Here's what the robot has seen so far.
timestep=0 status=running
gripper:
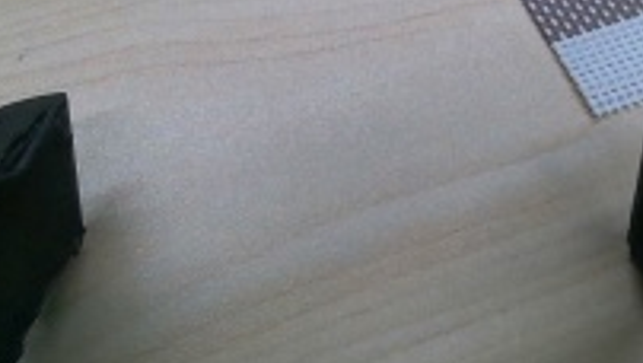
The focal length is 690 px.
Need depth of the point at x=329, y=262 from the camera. Approximately 102 mm.
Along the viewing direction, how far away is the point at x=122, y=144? Maybe 107 mm.
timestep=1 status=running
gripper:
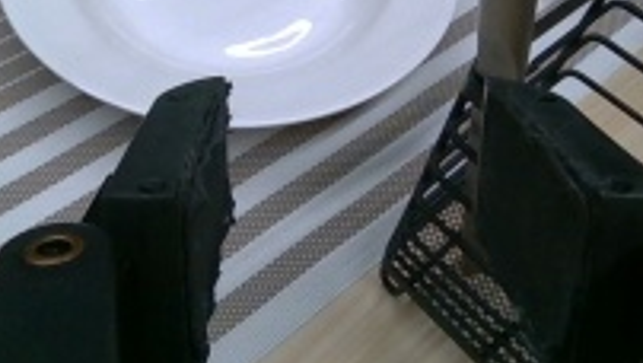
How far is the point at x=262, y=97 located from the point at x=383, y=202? Around 66 mm, point to point.
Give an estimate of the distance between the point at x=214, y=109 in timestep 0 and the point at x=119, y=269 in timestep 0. Around 28 mm.
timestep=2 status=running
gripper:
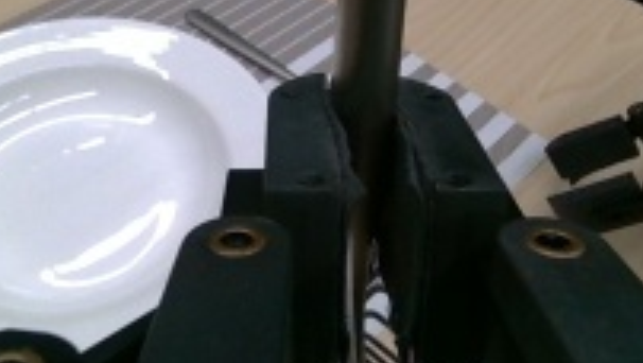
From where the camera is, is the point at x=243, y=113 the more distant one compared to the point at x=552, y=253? Yes
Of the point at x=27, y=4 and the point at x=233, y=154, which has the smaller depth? The point at x=233, y=154, by the look of it.
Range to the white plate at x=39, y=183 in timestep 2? Somewhere near 346 mm.
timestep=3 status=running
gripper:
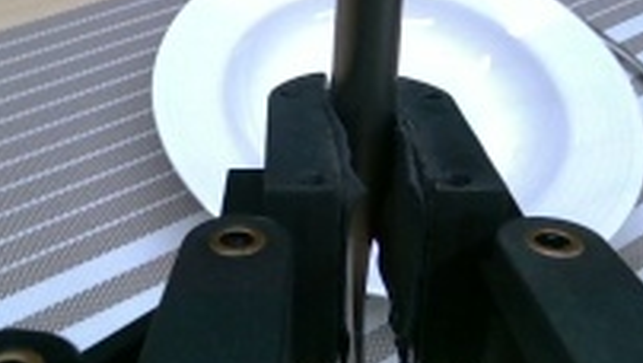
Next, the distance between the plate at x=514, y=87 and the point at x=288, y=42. I'd say 111 mm.
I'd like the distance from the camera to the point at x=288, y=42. About 334 mm from the camera.
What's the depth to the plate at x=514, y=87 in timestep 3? Approximately 332 mm.
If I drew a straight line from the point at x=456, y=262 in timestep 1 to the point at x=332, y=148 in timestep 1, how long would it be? 72 mm
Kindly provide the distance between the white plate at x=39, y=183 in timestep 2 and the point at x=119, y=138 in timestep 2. Just about 47 mm.
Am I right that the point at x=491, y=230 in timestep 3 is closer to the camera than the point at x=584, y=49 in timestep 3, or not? Yes
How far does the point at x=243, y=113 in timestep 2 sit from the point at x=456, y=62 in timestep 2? 159 mm or so.
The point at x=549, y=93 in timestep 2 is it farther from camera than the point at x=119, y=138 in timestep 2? Yes
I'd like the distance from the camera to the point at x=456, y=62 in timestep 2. It's roughly 441 mm from the lens.
